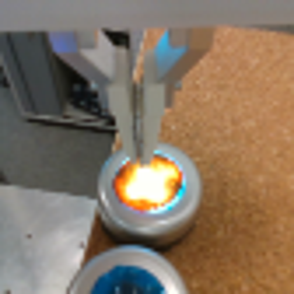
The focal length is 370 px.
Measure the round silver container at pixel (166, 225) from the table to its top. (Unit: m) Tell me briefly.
The round silver container at pixel (166, 225) rises 0.041 m from the table.
